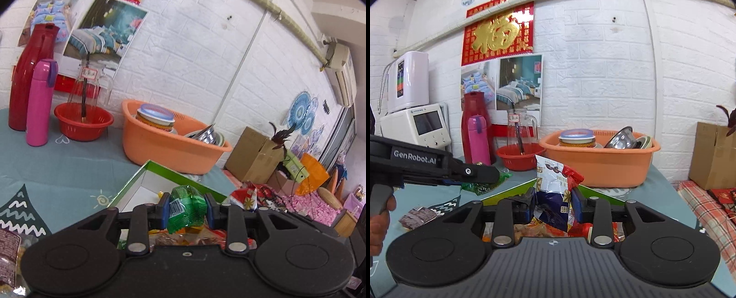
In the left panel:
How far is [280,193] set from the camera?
2.882ft

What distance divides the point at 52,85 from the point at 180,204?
354 mm

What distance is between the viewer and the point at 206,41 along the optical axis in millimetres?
518

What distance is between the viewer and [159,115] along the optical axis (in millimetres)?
442

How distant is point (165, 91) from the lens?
574mm

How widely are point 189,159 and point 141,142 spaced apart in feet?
0.43

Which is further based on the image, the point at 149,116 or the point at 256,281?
the point at 149,116

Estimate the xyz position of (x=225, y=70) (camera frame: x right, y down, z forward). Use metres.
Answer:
(0.153, -0.350, 0.619)

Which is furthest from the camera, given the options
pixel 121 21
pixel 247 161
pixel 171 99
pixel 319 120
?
pixel 319 120

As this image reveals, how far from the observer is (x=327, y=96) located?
1.07 metres

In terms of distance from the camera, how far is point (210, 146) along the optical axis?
0.42 m

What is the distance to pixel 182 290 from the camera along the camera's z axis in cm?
4.0

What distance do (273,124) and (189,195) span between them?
2.576 ft

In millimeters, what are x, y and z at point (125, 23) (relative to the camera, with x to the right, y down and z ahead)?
(-186, -400, 364)

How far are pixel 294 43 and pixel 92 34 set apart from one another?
96.6 cm

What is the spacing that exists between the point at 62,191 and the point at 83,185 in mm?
48

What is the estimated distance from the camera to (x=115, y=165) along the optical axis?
0.38 m

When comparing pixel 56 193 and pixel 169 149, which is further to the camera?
pixel 169 149

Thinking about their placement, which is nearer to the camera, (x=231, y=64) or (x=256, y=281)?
(x=256, y=281)

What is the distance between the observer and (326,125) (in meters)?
1.31

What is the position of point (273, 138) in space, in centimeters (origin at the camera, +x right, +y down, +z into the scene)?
(43.2, -9.5, 78.4)

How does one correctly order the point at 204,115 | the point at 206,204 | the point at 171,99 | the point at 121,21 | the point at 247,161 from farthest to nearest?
the point at 247,161 > the point at 204,115 > the point at 171,99 > the point at 121,21 > the point at 206,204

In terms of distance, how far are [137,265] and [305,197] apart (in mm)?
1470
